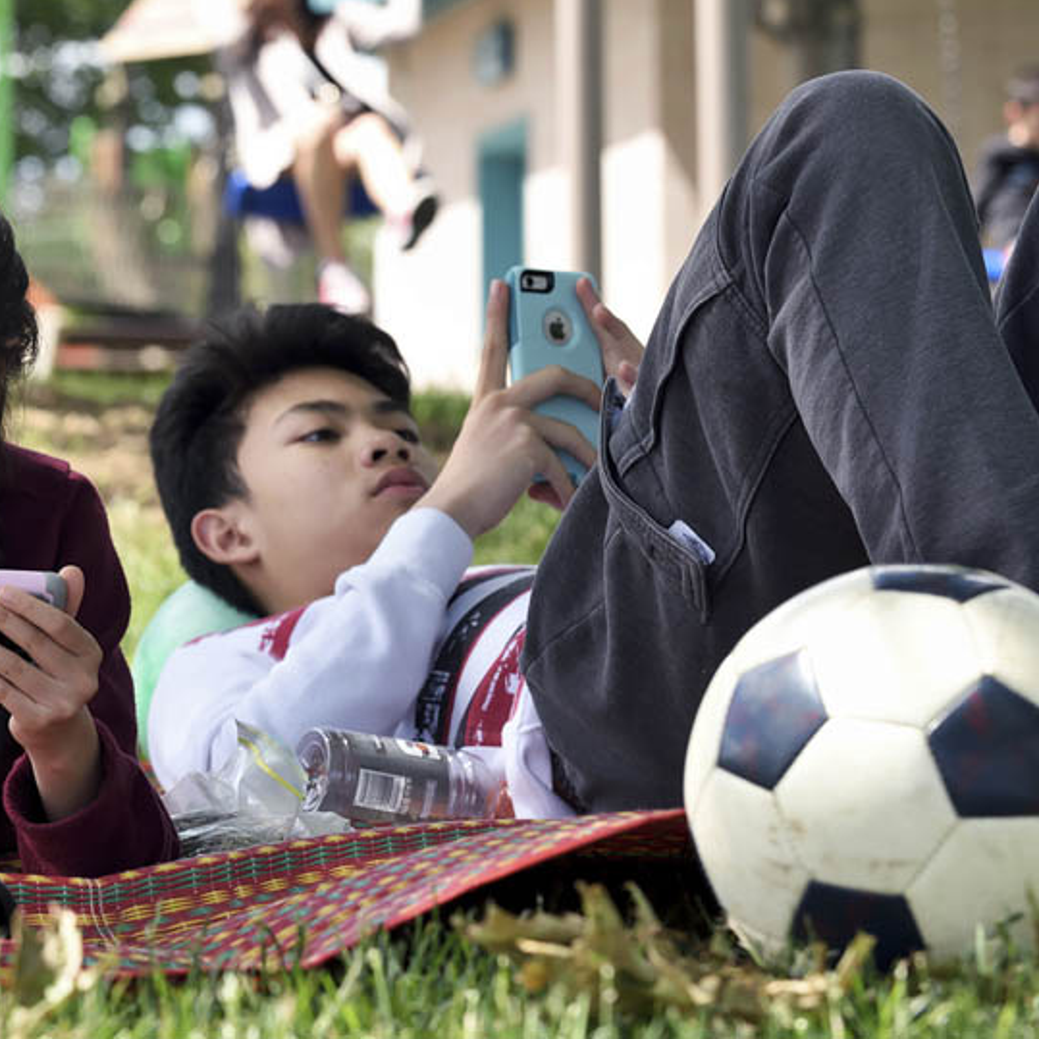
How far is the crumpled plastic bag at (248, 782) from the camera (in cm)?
320.9
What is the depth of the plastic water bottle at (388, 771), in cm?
314.1
